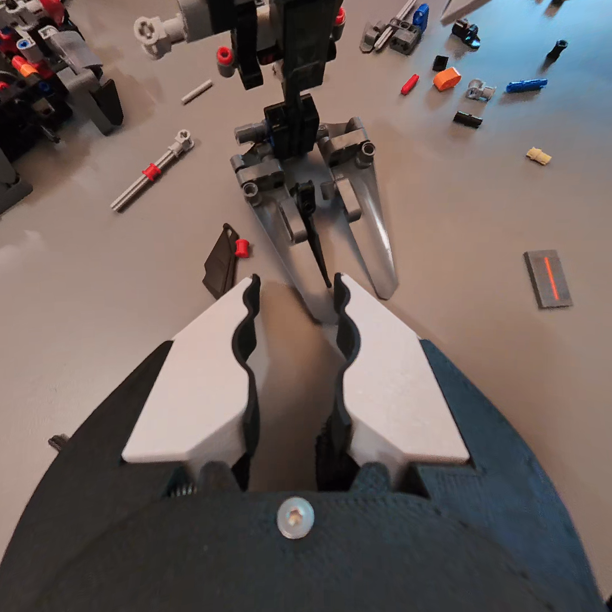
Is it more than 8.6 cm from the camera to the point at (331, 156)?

yes

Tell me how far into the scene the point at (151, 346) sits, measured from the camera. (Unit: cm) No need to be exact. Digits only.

15

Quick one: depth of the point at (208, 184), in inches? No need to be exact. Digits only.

7

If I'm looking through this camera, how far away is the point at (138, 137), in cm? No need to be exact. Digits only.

18

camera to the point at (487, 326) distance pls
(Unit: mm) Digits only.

159

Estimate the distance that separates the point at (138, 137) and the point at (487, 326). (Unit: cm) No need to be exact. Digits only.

23

